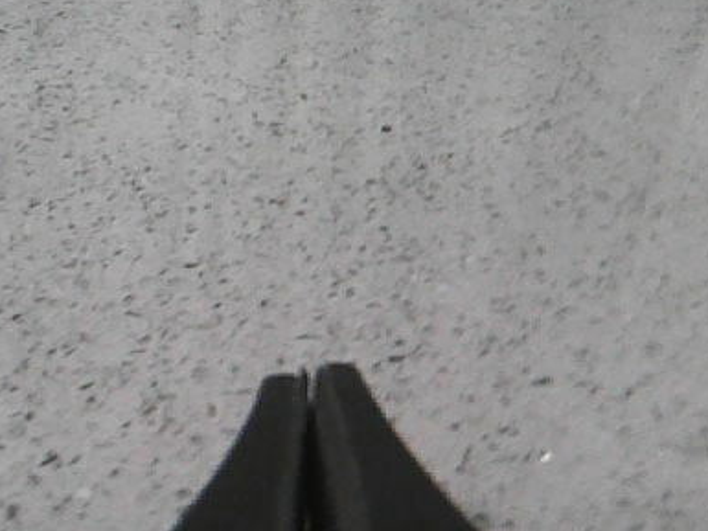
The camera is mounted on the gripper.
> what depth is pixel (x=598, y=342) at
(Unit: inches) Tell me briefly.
The camera is separated from pixel (x=598, y=342) by 7.4 in.
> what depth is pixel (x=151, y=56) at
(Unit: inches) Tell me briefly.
The camera is separated from pixel (x=151, y=56) by 10.4 in.
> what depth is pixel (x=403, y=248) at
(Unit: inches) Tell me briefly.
The camera is separated from pixel (x=403, y=248) by 8.1 in.
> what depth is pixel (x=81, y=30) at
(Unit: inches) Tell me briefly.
The camera is separated from pixel (x=81, y=30) by 10.8 in.
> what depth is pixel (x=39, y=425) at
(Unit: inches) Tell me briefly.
The camera is separated from pixel (x=39, y=425) by 6.4 in.
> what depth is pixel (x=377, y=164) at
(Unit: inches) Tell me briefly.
The camera is separated from pixel (x=377, y=164) by 9.1 in.
